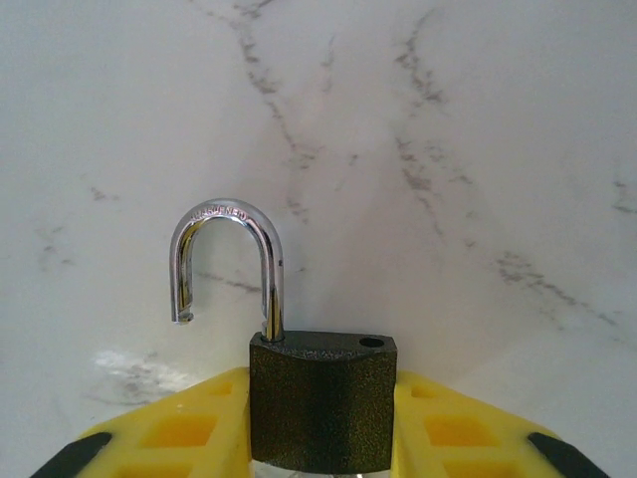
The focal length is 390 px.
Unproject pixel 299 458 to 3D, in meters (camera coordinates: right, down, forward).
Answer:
(-0.004, 0.046, 0.082)

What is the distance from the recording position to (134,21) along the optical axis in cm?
8.8

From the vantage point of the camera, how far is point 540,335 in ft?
0.299

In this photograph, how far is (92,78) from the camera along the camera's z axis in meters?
0.090

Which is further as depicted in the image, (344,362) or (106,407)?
(106,407)

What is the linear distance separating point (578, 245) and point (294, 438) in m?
0.076

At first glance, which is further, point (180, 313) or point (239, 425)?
point (180, 313)

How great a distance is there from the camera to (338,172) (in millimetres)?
89

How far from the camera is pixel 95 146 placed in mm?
92

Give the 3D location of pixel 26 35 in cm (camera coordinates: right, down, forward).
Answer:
(-6.7, -4.8, 9.0)

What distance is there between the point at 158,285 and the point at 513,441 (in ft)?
0.266

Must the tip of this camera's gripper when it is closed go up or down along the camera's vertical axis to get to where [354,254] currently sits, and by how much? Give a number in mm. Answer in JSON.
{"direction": "up", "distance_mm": 33}

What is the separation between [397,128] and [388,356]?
0.049m

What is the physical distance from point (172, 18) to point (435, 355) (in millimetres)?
98

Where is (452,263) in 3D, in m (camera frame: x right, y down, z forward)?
(0.031, 0.005, 0.090)

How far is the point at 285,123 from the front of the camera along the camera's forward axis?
0.088m

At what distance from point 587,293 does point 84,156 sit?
0.401 feet

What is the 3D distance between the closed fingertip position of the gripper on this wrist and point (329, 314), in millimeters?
19

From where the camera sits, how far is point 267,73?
0.087m

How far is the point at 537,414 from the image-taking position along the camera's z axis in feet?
0.308

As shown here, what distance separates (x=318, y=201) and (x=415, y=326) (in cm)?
3.7

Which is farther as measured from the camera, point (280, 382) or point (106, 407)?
point (106, 407)

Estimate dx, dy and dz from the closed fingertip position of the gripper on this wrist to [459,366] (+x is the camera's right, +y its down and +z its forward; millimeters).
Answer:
(33, -6, 1)

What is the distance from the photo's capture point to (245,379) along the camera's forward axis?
8.5 cm

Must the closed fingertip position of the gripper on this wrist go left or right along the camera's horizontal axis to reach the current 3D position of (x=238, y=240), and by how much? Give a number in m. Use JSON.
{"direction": "left", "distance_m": 0.020}
